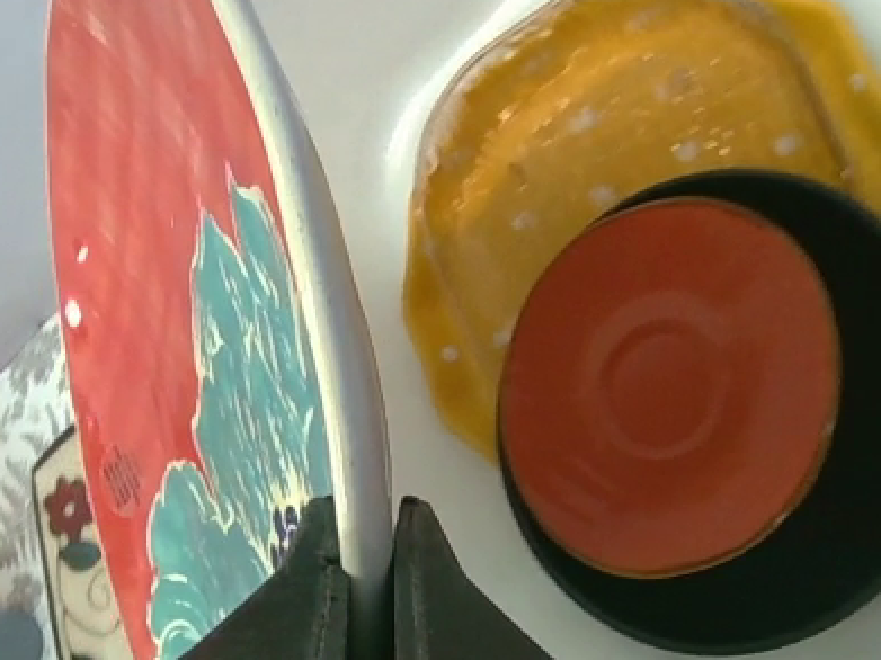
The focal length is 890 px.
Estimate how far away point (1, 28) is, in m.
0.429
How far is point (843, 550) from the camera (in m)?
0.241
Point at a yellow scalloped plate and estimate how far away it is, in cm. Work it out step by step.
Location: (659, 73)
Opposite edges: (405, 291), (861, 46)
Apparent span = sqrt((861 - 405)**2 + (291 - 46)**2) = 518 px
Real span ~ 18.6 cm
Distance = focal length * real span / apparent span = 890 * 18.6 / 518 = 32.0 cm
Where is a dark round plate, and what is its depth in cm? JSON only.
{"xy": [852, 532], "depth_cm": 24.0}
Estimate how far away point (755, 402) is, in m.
0.256
